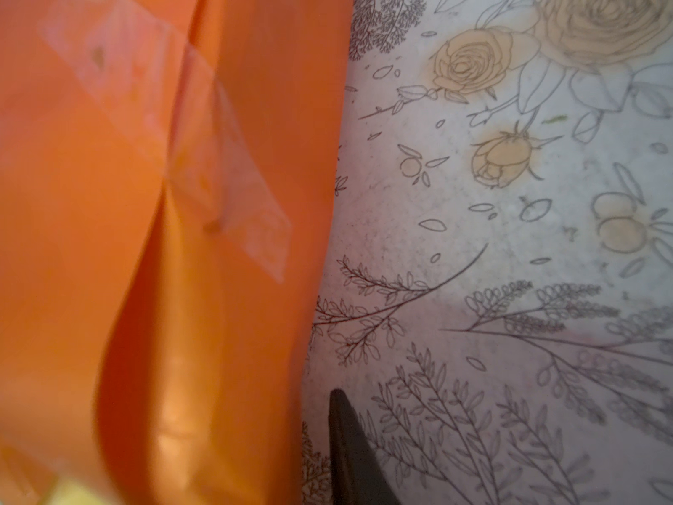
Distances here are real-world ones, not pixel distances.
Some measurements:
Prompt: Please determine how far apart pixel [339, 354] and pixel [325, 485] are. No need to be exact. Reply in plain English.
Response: Roughly 4 centimeters in a straight line.

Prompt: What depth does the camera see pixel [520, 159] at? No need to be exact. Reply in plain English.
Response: Estimated at 10 centimeters.

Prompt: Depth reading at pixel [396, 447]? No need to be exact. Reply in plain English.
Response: The camera is 10 centimeters from pixel [396, 447].

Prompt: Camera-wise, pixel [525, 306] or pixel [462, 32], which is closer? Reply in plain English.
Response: Pixel [525, 306] sits closer.

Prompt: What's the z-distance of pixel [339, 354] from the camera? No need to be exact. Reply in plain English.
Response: I'd estimate 11 centimeters.

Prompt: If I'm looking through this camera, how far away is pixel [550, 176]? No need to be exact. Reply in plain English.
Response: Somewhere near 10 centimeters.

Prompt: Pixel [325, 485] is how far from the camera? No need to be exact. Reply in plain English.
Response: Around 10 centimeters.

